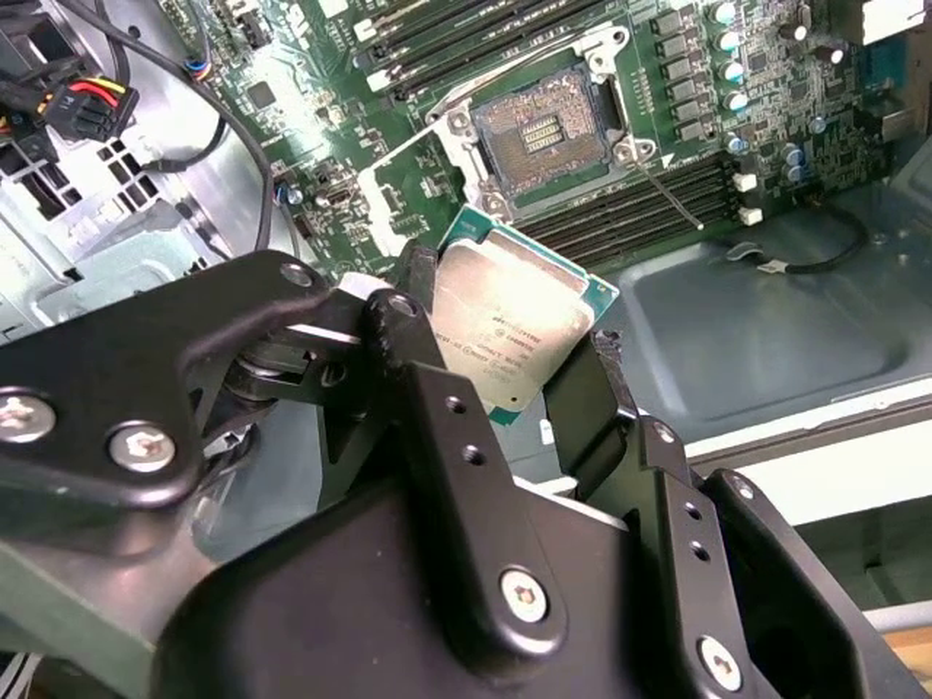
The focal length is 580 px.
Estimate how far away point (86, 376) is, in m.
0.07
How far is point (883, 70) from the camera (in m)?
0.26
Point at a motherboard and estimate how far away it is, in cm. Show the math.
Pixel: (626, 131)
Edges: (258, 137), (894, 137)
Apparent size = 894 − 258 = 636 px
Actual size ≈ 30.8 cm
Depth = focal length × actual size ÷ apparent size = 580 × 30.8 ÷ 636 = 28.1 cm
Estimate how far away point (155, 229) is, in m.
0.24
